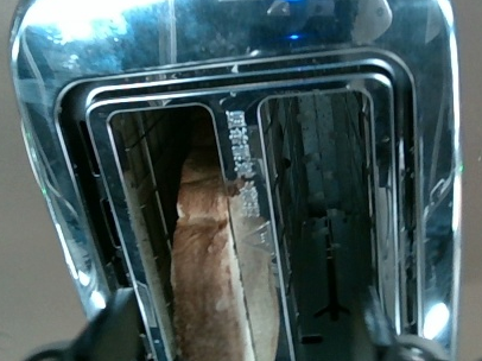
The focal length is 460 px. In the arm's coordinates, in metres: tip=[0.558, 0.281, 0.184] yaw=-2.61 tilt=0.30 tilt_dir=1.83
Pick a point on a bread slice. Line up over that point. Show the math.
Bread slice: pixel (217, 297)
Going straight down, the gripper lands at: (245, 304)
Gap right in the picture ≈ -0.006 m
Gap up in the picture ≈ 0.016 m
Picture right, in the arm's axes = (cos(yaw), sin(yaw)) = (cos(-2.61), sin(-2.61)) = (-0.862, -0.507)
Picture up, in the arm's axes = (-sin(yaw), cos(yaw)) = (0.507, -0.862)
Move = gap right * picture right + gap up * picture up = -0.006 * (-0.862, -0.507) + 0.016 * (0.507, -0.862) = (0.013, -0.011) m
New position = tip + move = (0.558, 0.281) + (0.013, -0.011) = (0.571, 0.270) m
Distance to move = sqrt(0.013^2 + (-0.011)^2) = 0.017 m
Already lined up (within 0.02 m)? 0.017 < 0.02, so yes
